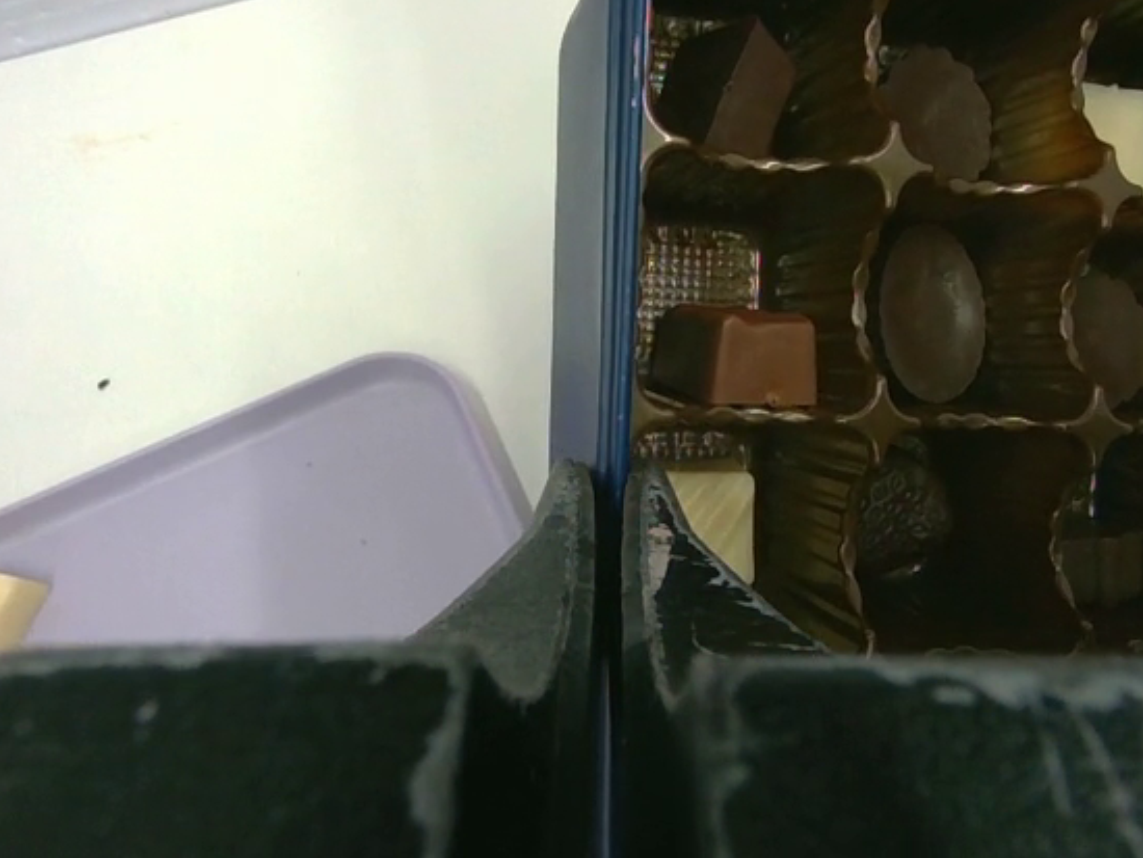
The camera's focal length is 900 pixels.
Is the chocolate at column 732, row 358's width bigger than 3.7 cm? Return a boolean. Answer: False
Measure longest side of the chocolate at column 732, row 358. Answer: About 2.9 cm.
Please report the distance between the lens and the tray at column 304, row 524. Answer: About 31.8 cm.
